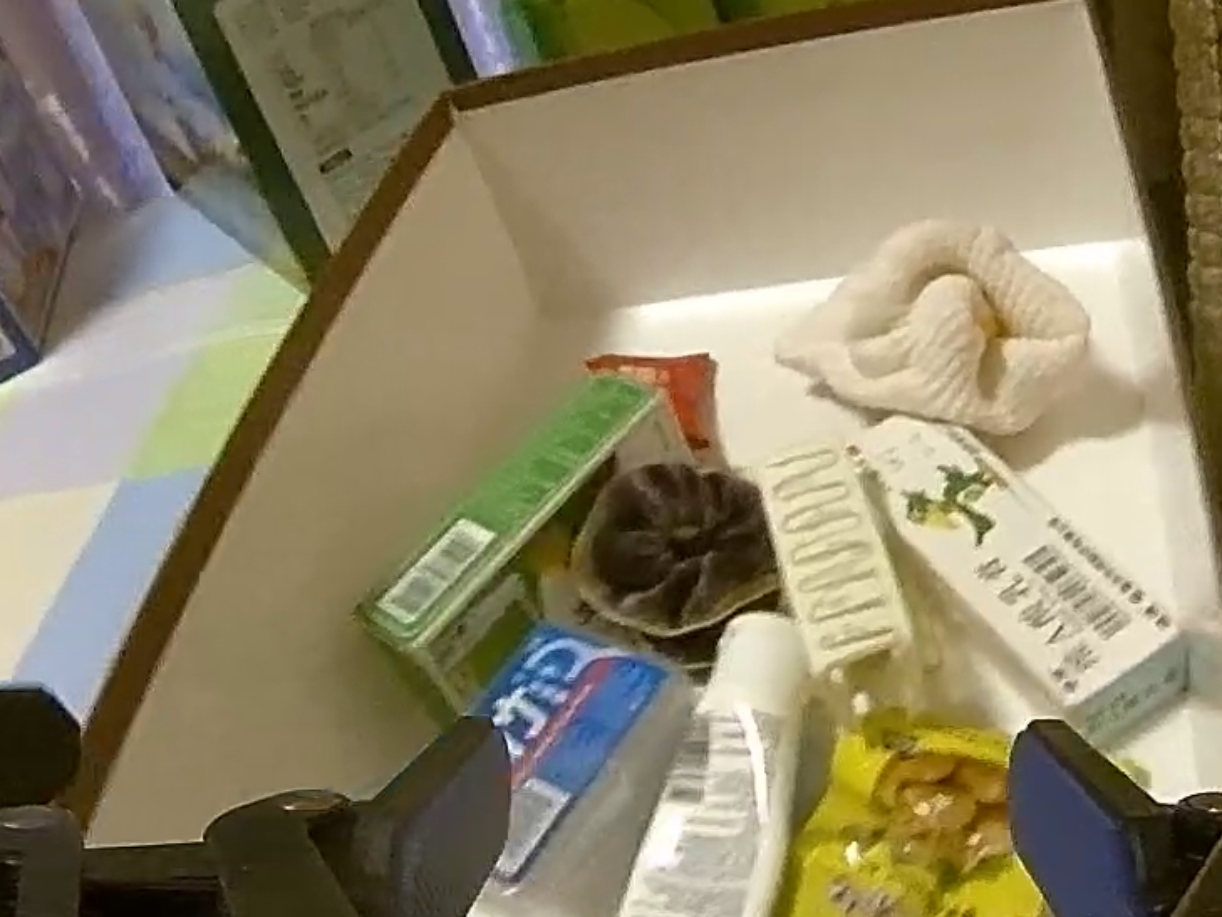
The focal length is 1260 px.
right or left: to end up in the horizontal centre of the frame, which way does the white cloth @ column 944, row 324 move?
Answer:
Left.
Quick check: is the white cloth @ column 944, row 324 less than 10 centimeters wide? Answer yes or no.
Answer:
Yes.
